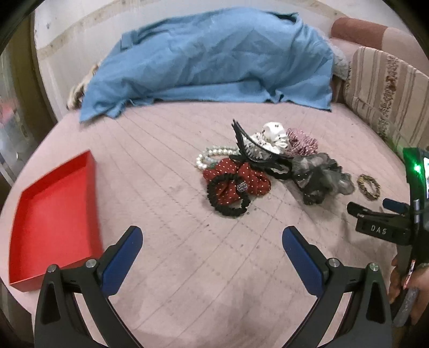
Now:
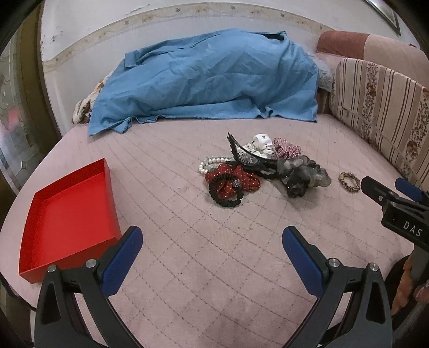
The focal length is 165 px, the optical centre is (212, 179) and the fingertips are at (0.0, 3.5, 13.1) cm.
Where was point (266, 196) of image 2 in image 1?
[277, 202]
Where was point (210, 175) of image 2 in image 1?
[209, 173]
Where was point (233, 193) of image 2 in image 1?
[237, 199]
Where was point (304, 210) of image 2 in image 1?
[321, 222]
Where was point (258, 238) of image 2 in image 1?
[266, 260]
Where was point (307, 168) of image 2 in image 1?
[331, 172]
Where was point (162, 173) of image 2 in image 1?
[153, 168]
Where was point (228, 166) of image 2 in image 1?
[232, 162]
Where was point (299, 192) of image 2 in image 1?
[316, 199]
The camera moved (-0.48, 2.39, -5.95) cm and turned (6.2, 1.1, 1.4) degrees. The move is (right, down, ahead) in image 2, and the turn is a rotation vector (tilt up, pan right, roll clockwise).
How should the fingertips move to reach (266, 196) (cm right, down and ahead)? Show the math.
Same point in image 1: (277, 202)
Lens distortion: small
Corrected for the turn = (277, 202) rotated by (-6.2, -1.1, -1.4) degrees = (275, 219)
Disparity in y = 219 - 196 = 23 px
Pixels from centre = 219 - 179 = 40 px
Depth = (focal length * move down - pixels from centre * move ahead) / disparity = (165 * 2.39 - 40 * (-5.95)) / 23 = (394.35 - (-238)) / 23 = 632.35 / 23 = 27.5 cm
Right of the camera ≈ 9.2 cm
Down from the camera ≈ 3.0 cm
Offset = (right, down, depth) - fingertips = (9.2, 3.0, 27.5) - (0.0, 3.5, 13.1) = (9.2, -0.5, 14.4) cm
Would closing now pinch that exact spot? no
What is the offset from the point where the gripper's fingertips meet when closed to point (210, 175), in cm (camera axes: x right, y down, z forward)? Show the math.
Same point in image 1: (209, 173)
Lens distortion: small
Corrected for the turn = (209, 173) rotated by (-6.2, -1.1, -1.4) degrees = (206, 191)
Disparity in y = 191 - 175 = 16 px
Pixels from centre = 191 - 179 = 12 px
Depth = (focal length * move down - pixels from centre * move ahead) / disparity = (165 * 2.39 - 12 * (-5.95)) / 16 = (394.35 - (-71.4)) / 16 = 465.75 / 16 = 29.1 cm
Right of the camera = (x - centre x) * depth / focal length = (210 - 212) * 29.1 / 165 = -0.4 cm
Down from the camera = (y - centre y) * depth / focal length = (175 - 179) * 29.1 / 165 = -0.7 cm
Offset = (right, down, depth) - fingertips = (-0.4, -0.7, 29.1) - (0.0, 3.5, 13.1) = (-0.4, -4.2, 16.0) cm
Would closing now pinch that exact spot? no
